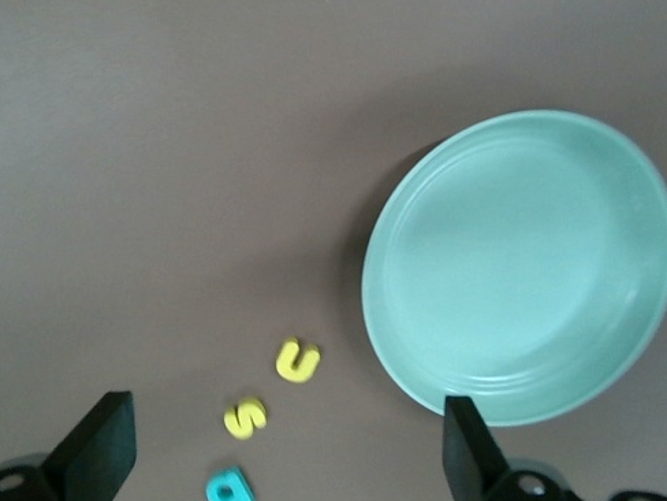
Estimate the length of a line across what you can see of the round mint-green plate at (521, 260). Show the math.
Actual size: about 19.8 cm
Edge pixels: (401, 387), (639, 149)
Apparent size = sqrt((639 - 401)^2 + (387 - 149)^2) = 337 px
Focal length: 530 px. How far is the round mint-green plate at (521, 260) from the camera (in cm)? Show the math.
Distance = focal length * actual size / apparent size = 530 * 19.8 / 337 = 31.1 cm
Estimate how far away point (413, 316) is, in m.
0.334
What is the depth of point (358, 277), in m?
0.328
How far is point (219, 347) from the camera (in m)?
0.327
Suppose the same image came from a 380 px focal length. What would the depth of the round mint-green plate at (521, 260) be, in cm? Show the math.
Distance = focal length * actual size / apparent size = 380 * 19.8 / 337 = 22.3 cm
